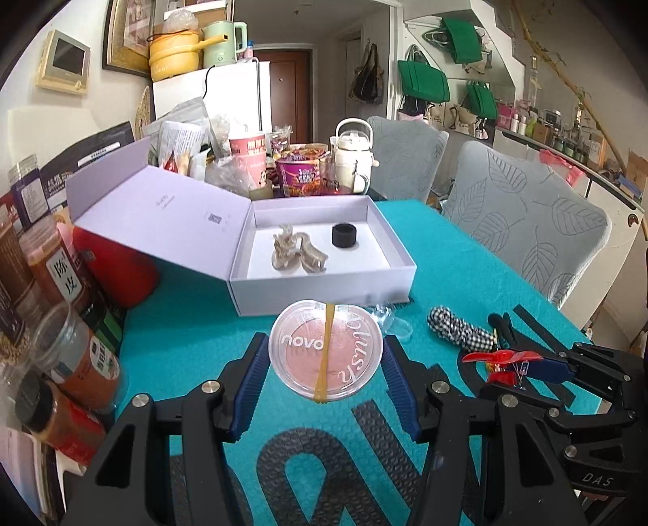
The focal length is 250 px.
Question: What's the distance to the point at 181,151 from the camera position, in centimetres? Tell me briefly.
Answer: The point at 181,151 appears at a camera distance of 47.3 centimetres.

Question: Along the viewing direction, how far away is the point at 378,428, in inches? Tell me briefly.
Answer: From the viewpoint of this photo, the point at 378,428 is 7.5 inches away.

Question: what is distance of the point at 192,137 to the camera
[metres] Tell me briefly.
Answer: In this image, the depth of the point at 192,137 is roughly 0.468 metres.

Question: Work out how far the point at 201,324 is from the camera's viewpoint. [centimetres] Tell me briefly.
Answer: The camera sees the point at 201,324 at a depth of 28.1 centimetres.

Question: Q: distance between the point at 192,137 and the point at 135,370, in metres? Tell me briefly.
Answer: distance from the point at 192,137 to the point at 135,370 is roughly 0.515 metres

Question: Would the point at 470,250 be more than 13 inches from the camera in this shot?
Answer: Yes.

